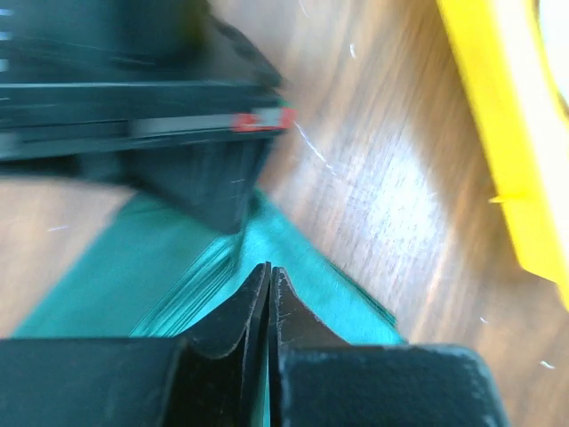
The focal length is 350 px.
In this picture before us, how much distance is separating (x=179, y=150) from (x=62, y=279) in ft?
0.448

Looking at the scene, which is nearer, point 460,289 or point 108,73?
point 108,73

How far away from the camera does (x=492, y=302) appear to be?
206 mm

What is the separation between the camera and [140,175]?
0.138 meters

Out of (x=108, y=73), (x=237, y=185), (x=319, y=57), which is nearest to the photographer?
(x=108, y=73)

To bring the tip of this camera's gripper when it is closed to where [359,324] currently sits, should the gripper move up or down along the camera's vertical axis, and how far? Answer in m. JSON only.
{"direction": "down", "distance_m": 0.040}

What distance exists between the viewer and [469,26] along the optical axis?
16.8 centimetres

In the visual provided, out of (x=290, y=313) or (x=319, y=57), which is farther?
(x=319, y=57)

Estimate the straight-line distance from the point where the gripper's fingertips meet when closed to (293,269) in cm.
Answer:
6.0

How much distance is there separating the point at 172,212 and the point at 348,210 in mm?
105

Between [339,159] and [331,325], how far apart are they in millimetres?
98

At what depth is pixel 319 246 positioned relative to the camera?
20.7 cm

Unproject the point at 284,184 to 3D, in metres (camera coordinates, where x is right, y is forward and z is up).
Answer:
(-0.003, 0.206, 0.019)

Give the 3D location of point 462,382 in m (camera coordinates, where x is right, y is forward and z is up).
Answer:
(0.016, 0.031, -0.015)

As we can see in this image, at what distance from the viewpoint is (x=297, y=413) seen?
0.030m

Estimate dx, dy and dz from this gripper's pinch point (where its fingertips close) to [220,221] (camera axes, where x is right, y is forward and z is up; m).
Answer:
(-0.027, 0.030, 0.022)

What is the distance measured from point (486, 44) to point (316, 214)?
0.118 metres

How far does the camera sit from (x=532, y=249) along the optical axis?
7.18 inches

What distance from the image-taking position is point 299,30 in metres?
0.202

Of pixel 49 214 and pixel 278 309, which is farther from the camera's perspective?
pixel 49 214

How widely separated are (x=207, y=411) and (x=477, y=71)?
0.646ft

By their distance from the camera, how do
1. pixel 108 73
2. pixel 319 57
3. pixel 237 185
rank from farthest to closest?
1. pixel 319 57
2. pixel 237 185
3. pixel 108 73

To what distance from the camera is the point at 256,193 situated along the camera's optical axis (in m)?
0.205

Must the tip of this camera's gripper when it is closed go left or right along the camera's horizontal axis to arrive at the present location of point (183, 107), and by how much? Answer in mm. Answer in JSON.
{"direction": "left", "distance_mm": 23}

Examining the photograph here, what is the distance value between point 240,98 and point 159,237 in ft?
0.415

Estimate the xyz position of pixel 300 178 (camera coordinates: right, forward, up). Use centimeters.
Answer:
(0.6, 20.5, 2.2)

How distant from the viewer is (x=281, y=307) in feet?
0.317
